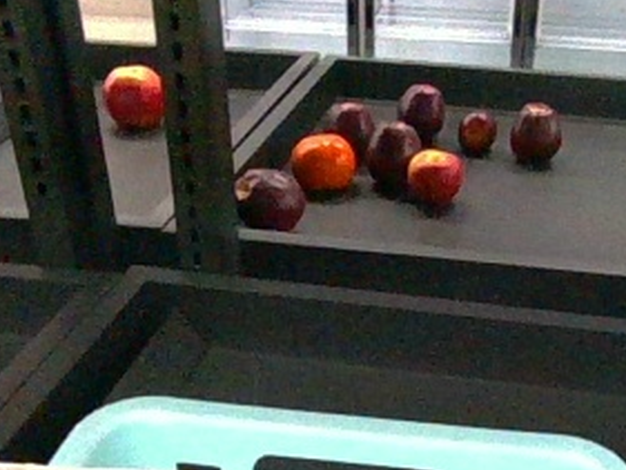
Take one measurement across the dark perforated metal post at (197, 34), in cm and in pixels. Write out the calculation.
Physical size ≈ 5.6 cm
Endpoints: (157, 38), (221, 33)
Apparent size = √((221 - 157)² + (38 - 33)²) = 64 px
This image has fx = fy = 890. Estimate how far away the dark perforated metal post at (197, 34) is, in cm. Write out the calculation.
Distance = focal length · physical size / apparent size = 890 · 5.6 / 64 = 77.9 cm
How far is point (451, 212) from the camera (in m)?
1.20
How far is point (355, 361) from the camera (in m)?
0.85
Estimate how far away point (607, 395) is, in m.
0.82
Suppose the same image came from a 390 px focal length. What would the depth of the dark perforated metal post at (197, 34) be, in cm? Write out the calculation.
Distance = focal length · physical size / apparent size = 390 · 5.6 / 64 = 34.1 cm
